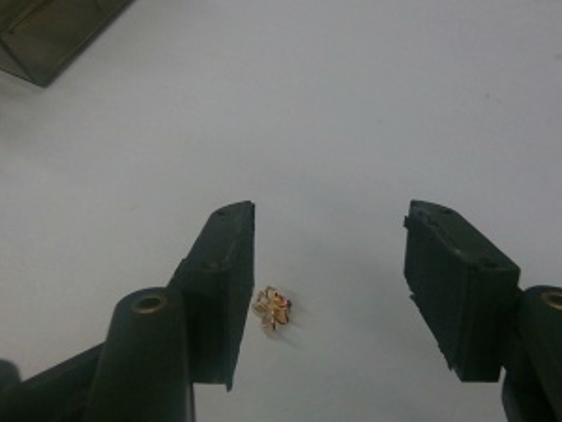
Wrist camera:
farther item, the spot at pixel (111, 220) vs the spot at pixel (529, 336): the spot at pixel (111, 220)
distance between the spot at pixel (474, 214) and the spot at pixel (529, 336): 5 inches
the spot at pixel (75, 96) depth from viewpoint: 9 inches
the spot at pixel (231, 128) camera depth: 9 inches
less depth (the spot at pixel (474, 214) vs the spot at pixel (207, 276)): the spot at pixel (207, 276)
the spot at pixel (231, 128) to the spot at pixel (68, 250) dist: 4 inches
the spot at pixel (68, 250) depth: 8 inches
